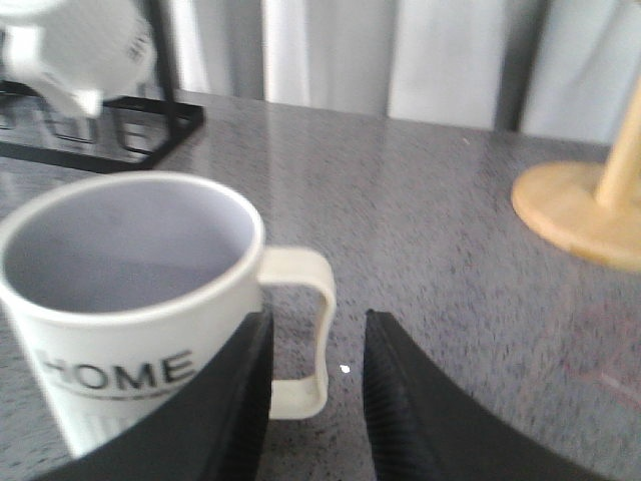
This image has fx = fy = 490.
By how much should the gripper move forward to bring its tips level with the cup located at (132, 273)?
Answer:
about 8.5 centimeters
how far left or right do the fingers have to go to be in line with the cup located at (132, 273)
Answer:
left: 7.9 centimeters
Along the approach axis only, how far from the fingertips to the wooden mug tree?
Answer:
about 24.3 centimeters
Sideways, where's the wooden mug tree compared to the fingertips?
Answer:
right: 18.5 centimeters
